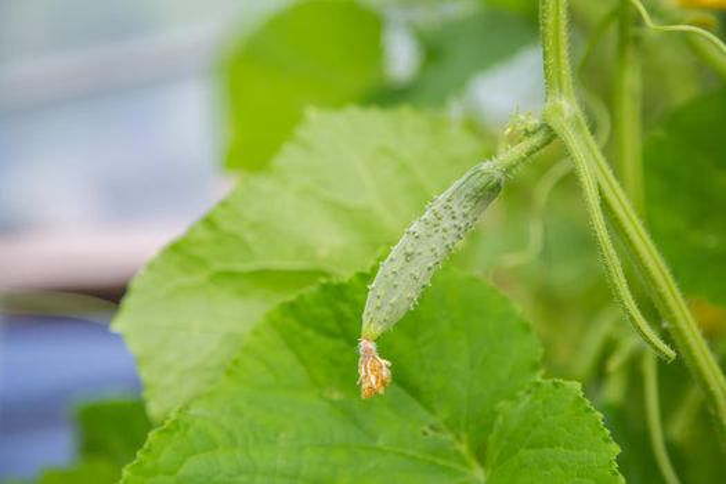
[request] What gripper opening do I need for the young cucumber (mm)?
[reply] 13mm
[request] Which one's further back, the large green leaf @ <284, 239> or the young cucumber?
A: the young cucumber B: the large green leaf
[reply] B: the large green leaf
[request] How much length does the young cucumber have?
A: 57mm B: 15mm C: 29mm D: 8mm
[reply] A: 57mm
